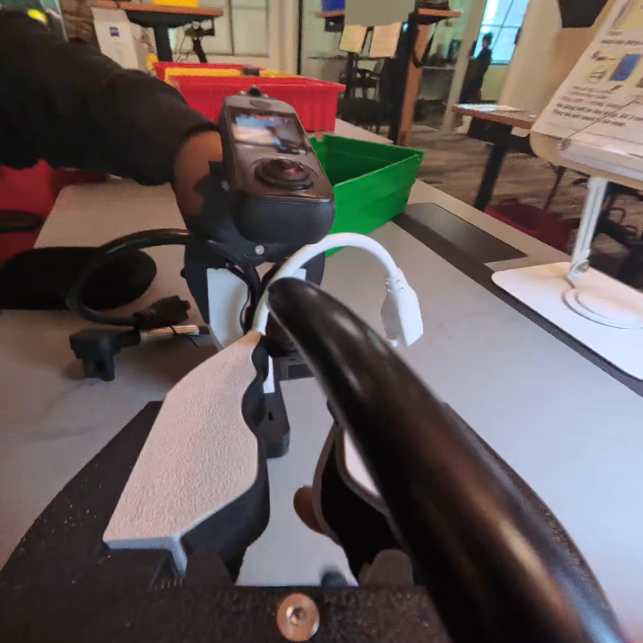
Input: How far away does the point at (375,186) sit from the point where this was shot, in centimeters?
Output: Approximately 55.6 centimeters
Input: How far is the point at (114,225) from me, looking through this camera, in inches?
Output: Approximately 23.2 inches
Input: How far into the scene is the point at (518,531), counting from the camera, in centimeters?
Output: Approximately 5.0 centimeters
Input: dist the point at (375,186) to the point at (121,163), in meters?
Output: Approximately 0.356 meters
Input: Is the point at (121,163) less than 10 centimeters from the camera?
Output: No
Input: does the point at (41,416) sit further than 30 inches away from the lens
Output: No
